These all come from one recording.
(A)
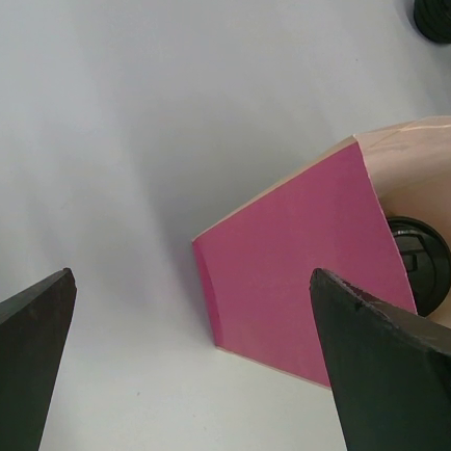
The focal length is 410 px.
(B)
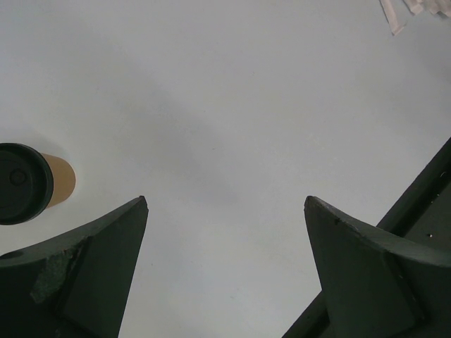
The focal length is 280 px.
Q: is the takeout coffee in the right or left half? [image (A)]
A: Right
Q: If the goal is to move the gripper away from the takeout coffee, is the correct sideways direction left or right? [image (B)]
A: Right
